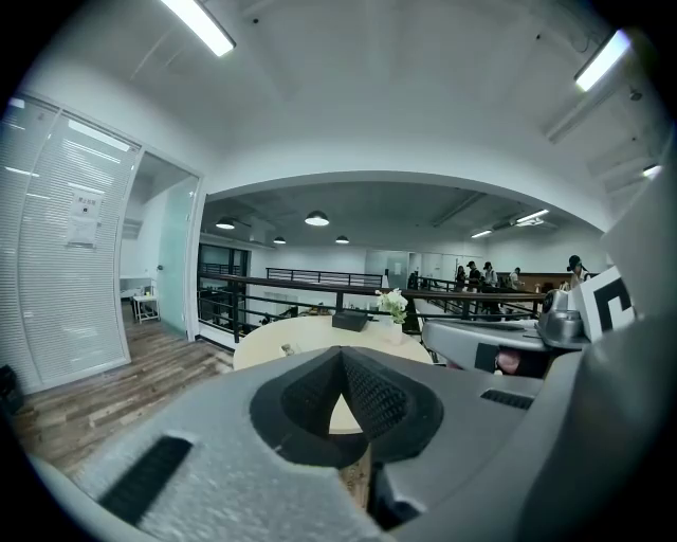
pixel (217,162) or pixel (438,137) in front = pixel (438,137)
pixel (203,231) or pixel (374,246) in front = pixel (203,231)
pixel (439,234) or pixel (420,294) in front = pixel (420,294)
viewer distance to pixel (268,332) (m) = 0.87
